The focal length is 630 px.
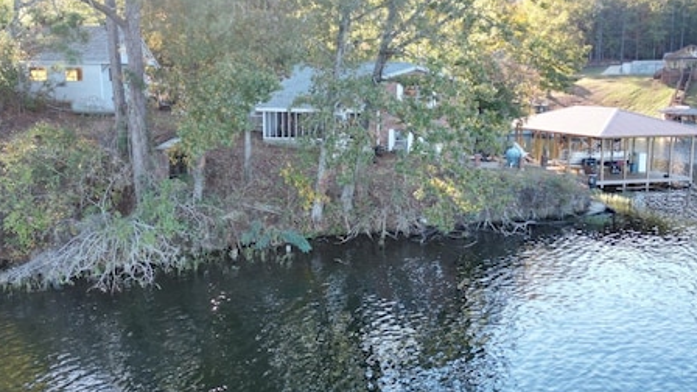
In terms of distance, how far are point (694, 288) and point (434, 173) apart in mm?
9362

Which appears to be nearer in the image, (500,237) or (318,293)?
(318,293)

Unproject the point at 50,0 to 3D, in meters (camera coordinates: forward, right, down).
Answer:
(21.35, -9.93, -6.53)

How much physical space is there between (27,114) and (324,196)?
14446mm

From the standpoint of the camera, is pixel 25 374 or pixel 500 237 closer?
pixel 25 374

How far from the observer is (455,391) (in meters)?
13.3

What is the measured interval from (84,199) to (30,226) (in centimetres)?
208

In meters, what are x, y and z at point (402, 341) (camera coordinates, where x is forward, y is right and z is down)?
(15.76, 1.36, 3.66)

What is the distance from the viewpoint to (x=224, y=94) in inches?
768

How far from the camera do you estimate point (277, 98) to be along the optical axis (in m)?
30.6

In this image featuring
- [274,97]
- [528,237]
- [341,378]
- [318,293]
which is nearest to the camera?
[341,378]

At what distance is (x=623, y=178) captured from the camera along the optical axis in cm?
3264

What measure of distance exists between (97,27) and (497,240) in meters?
23.6

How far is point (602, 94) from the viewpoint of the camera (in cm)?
6898

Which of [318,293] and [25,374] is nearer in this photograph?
[25,374]

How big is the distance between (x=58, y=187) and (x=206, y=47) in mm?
6954

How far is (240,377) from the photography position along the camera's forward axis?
46.1 ft

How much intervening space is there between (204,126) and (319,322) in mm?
7582

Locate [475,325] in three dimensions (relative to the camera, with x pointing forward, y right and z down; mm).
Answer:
(16639, 3398, 3469)

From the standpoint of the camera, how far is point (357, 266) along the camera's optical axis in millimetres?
21629

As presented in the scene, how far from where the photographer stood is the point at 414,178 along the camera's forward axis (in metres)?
22.6

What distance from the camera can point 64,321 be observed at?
676 inches

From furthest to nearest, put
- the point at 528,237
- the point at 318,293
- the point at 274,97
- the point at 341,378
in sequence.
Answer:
the point at 274,97 > the point at 528,237 > the point at 318,293 > the point at 341,378
